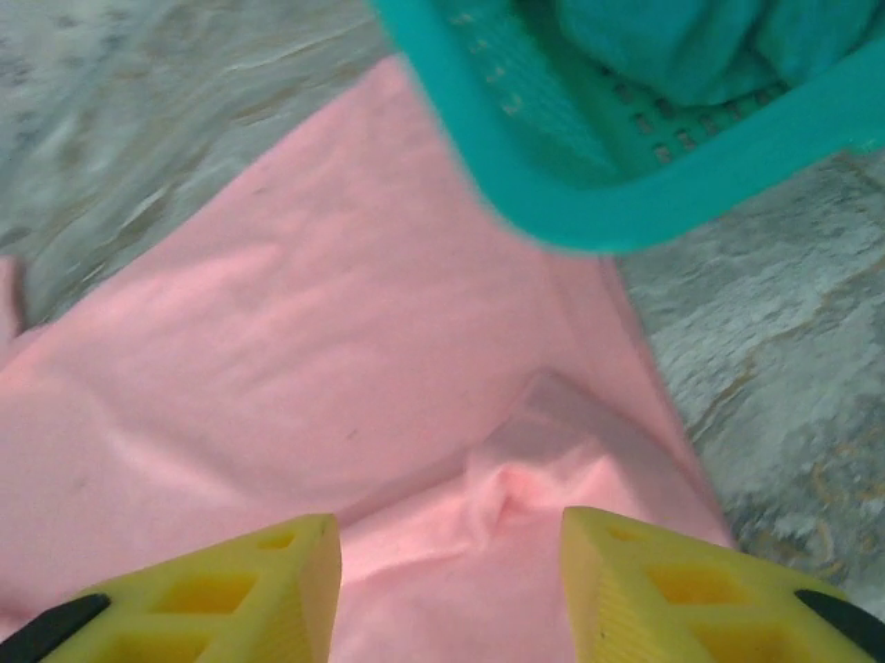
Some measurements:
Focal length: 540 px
> How far are the tips of the gripper jaws from the small pinched wrinkle at (512, 482)? Reply in plain English.
Around 10.2 cm, I'd say.
